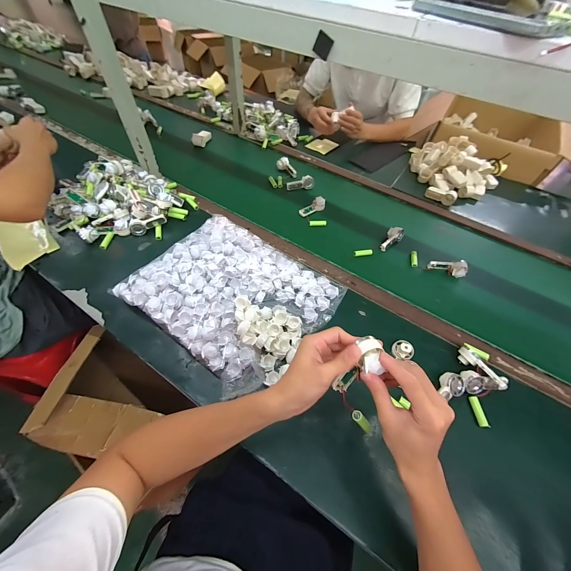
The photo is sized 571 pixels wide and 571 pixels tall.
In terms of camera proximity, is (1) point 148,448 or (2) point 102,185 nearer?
(1) point 148,448

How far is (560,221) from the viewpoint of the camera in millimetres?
894

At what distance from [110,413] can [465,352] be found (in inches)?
33.34

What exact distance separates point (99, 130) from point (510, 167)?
1746 millimetres

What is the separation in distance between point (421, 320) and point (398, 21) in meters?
0.53

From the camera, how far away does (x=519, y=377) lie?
512 mm

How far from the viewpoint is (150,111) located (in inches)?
43.99

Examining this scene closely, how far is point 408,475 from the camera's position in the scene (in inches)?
11.21

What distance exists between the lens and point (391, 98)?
1017 millimetres

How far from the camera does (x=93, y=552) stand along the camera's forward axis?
0.692ft

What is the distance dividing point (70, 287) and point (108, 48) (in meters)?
0.56

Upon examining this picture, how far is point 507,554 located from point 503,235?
772 millimetres

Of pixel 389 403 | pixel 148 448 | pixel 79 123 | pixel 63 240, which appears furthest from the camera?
pixel 79 123

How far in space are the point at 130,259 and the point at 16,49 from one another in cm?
231.3

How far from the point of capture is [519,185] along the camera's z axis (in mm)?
993

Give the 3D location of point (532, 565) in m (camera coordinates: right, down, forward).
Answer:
(0.357, 0.406, 0.361)

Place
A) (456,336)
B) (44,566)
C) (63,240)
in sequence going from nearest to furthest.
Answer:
1. (44,566)
2. (456,336)
3. (63,240)

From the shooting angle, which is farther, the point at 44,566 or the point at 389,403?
the point at 389,403

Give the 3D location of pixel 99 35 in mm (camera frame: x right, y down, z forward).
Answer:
(-415, -558, 555)

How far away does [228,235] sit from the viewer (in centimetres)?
59.9

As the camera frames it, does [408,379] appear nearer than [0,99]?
Yes

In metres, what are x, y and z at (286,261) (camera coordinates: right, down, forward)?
(0.002, -0.060, 0.614)

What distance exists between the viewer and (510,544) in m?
0.37
